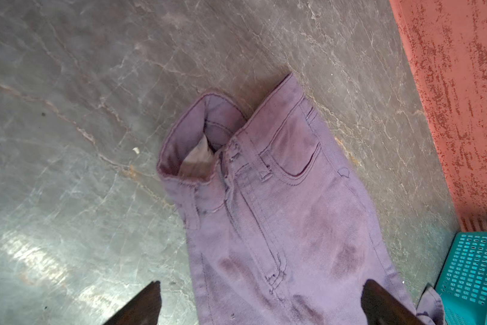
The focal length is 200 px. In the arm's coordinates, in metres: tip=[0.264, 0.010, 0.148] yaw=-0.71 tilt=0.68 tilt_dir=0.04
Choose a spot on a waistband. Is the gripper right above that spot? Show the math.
Waistband: at (240, 139)
Spot straight below the gripper: (204, 233)
Offset right in the image ≈ 0.034 m
Offset up in the image ≈ 0.080 m
Image right, in the arm's axes = (cos(yaw), sin(yaw)) = (cos(-0.71), sin(-0.71)) = (0.758, -0.652)
Image up, in the arm's axes = (-sin(yaw), cos(yaw)) = (0.652, 0.758)
Move = offset right × image right + offset up × image up = 0.034 × (0.758, -0.652) + 0.080 × (0.652, 0.758) = (0.078, 0.038) m
New position = tip + move = (0.264, 0.010) + (0.078, 0.038) = (0.342, 0.048) m
Distance to move = √(0.078² + 0.038²) = 0.087 m
Lined up (within 0.02 m)? 0.087 ≥ 0.02, so no
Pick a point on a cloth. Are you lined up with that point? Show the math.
Cloth: at (286, 248)
Spot straight below the gripper: (204, 233)
Offset right in the image ≈ 0.094 m
Offset up in the image ≈ -0.031 m
Image right, in the arm's axes = (cos(yaw), sin(yaw)) = (cos(-0.71), sin(-0.71)) = (0.758, -0.652)
Image up, in the arm's axes = (-sin(yaw), cos(yaw)) = (0.652, 0.758)
Move = offset right × image right + offset up × image up = 0.094 × (0.758, -0.652) + (-0.031) × (0.652, 0.758) = (0.051, -0.085) m
New position = tip + move = (0.264, 0.010) + (0.051, -0.085) = (0.315, -0.075) m
Distance to move = √(0.051² + (-0.085)²) = 0.099 m
Lined up (within 0.02 m)? 0.099 ≥ 0.02, so no
